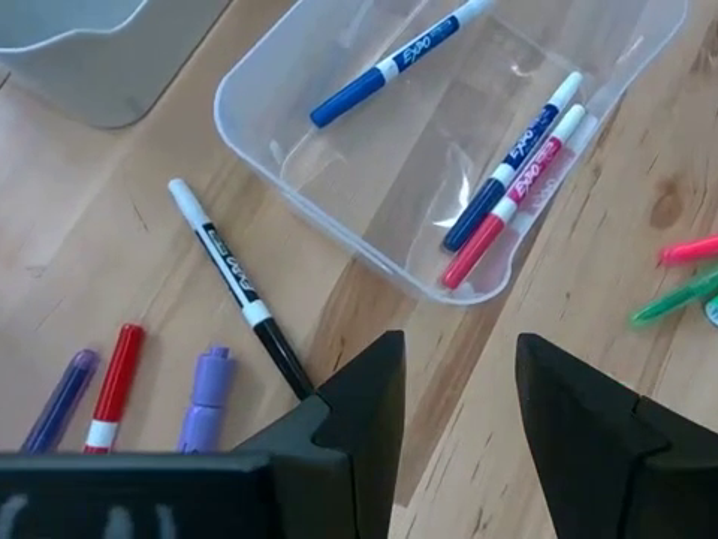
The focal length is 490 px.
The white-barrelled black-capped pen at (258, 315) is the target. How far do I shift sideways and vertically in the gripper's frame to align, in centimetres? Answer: left 9.5 cm, down 4.7 cm
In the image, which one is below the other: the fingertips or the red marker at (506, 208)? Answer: the fingertips
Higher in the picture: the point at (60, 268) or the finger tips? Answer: the point at (60, 268)
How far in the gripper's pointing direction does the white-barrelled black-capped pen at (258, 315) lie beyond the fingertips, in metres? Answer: 0.127 m
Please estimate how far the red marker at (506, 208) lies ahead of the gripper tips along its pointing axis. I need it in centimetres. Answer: 16.6 cm
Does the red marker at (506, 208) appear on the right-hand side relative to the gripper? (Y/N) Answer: Y
